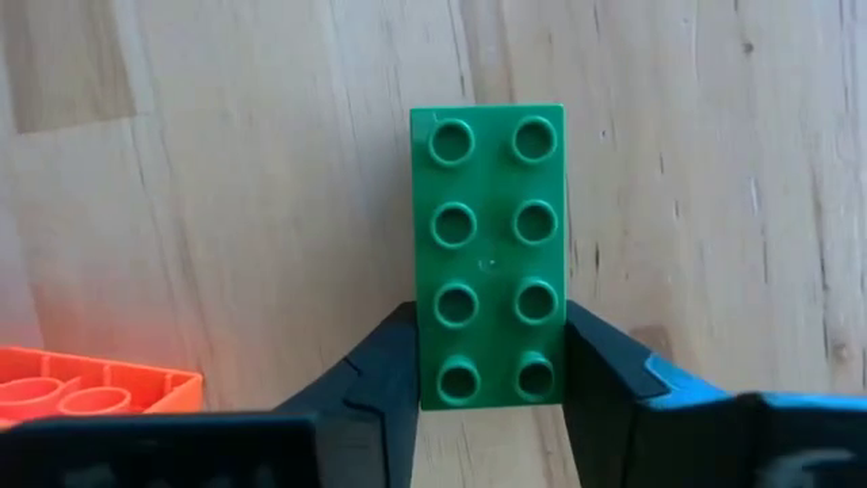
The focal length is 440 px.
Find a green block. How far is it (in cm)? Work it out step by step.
Position in the image: (489, 153)
Edges: (486, 105), (496, 406)
Apparent span = sqrt((496 - 486)**2 + (406 - 105)**2) = 301 px
Physical span ~ 6.0 cm
Distance = focal length * physical span / apparent span = 440 * 6.0 / 301 = 8.8 cm
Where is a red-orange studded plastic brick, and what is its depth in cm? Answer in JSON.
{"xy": [56, 384], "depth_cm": 10.2}
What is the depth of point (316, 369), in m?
0.112
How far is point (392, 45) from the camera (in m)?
0.105
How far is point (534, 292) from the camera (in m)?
0.088
